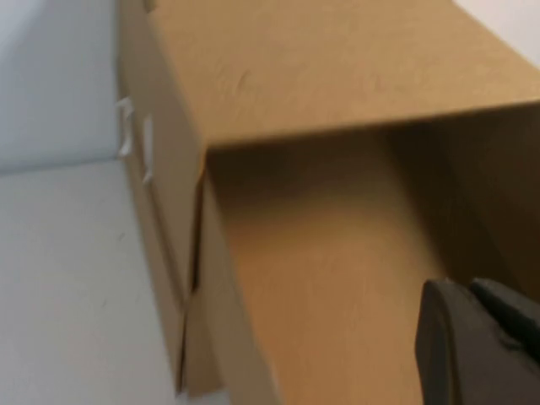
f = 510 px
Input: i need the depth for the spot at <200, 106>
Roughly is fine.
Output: Around 297 millimetres.
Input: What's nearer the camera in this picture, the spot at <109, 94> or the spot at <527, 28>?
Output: The spot at <109, 94>.
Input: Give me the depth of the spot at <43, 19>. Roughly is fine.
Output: Around 516 millimetres.
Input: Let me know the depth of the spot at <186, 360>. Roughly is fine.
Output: Around 415 millimetres.
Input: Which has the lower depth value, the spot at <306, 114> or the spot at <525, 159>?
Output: The spot at <306, 114>.
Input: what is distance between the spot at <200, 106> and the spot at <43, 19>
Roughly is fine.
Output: Around 314 millimetres.
